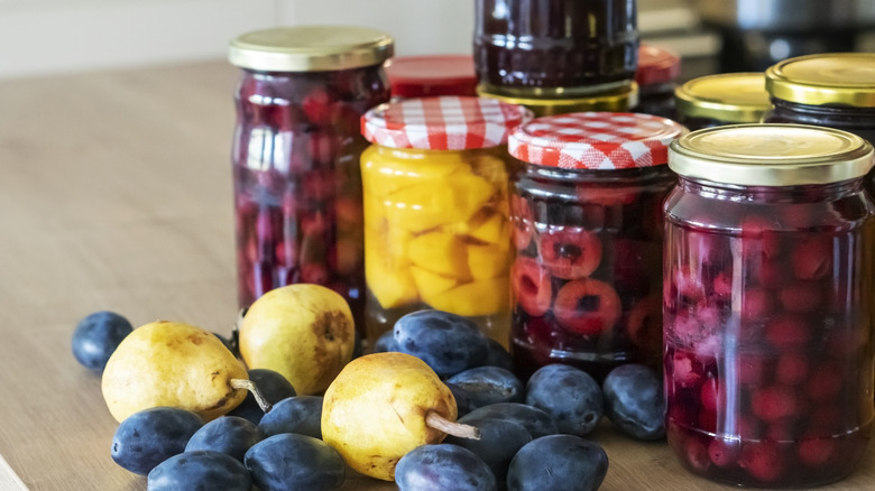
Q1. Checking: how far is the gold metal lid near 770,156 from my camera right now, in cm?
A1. 74 centimeters

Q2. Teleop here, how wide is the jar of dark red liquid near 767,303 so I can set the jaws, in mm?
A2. 87 millimeters

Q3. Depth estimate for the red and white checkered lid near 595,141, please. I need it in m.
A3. 0.82 meters

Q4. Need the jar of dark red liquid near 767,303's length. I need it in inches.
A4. 6 inches

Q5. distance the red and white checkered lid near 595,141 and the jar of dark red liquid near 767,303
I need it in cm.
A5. 12 centimeters

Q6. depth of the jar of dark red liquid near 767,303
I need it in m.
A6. 0.74 meters

